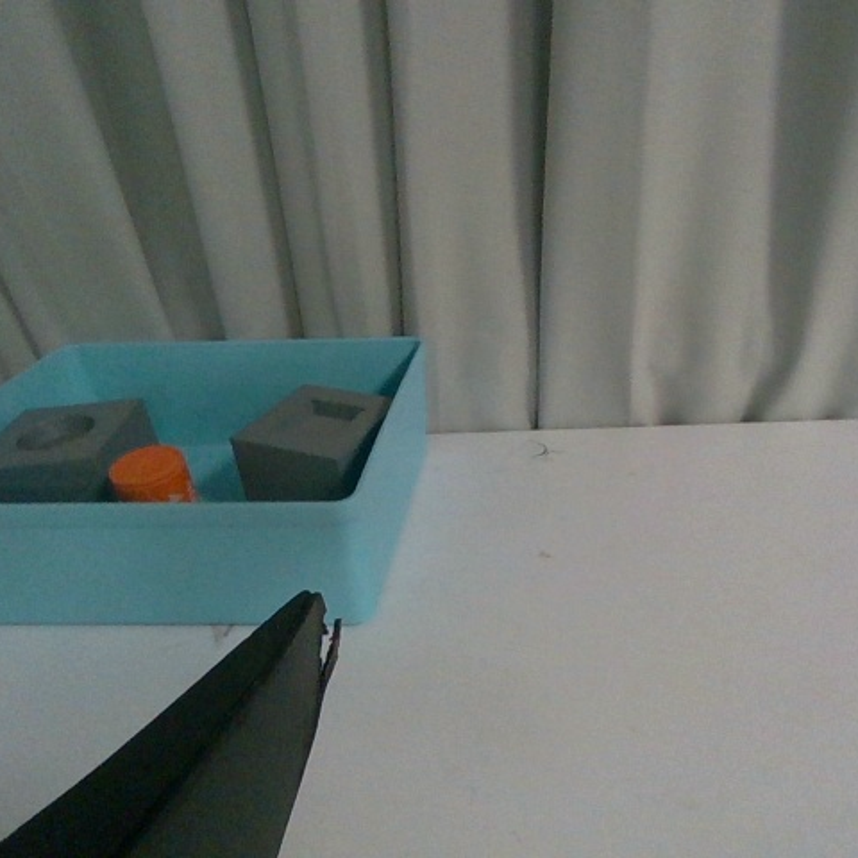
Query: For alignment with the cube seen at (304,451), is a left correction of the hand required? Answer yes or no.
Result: Yes.
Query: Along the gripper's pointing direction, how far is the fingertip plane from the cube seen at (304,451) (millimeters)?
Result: 337 millimeters.
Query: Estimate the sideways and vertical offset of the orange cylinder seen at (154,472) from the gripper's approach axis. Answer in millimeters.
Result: Left by 255 millimeters and down by 185 millimeters.
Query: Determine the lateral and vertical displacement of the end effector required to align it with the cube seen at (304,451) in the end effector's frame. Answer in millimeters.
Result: Left by 159 millimeters and down by 180 millimeters.
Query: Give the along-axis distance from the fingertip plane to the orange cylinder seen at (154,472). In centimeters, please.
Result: 31.7 centimeters.
